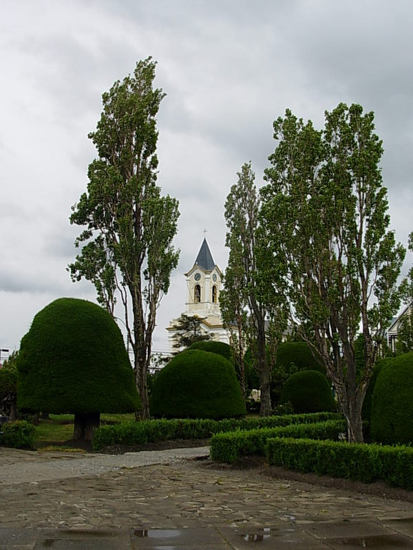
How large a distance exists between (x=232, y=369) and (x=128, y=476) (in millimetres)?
9439

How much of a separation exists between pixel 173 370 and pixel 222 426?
2697mm

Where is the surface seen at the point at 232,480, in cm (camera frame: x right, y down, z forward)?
(43, 343, 940)

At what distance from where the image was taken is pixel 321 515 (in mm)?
6430

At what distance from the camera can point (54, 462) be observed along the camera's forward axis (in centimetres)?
1158

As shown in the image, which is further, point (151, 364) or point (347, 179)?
point (151, 364)

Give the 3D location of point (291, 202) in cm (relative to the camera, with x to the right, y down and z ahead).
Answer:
(200, -171, 1330)

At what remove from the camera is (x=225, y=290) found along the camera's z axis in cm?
2402

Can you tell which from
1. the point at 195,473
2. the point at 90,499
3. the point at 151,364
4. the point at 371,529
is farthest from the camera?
the point at 151,364

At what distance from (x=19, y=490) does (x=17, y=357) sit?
8.24 m

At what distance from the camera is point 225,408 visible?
57.9 ft

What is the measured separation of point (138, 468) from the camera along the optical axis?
422 inches

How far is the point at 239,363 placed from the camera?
25047 mm

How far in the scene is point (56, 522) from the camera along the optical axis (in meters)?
5.70

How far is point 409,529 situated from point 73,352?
10320 mm

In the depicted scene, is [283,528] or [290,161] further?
[290,161]

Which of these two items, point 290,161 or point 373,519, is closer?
point 373,519

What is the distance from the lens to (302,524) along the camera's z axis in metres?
5.89

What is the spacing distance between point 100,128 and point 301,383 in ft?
41.2

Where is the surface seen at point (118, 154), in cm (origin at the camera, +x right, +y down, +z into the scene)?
(-293, -400, 1870)

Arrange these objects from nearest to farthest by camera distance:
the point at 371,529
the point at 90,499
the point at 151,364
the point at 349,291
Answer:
the point at 371,529, the point at 90,499, the point at 349,291, the point at 151,364

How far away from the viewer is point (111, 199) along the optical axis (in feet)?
60.2

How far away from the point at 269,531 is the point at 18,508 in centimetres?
289
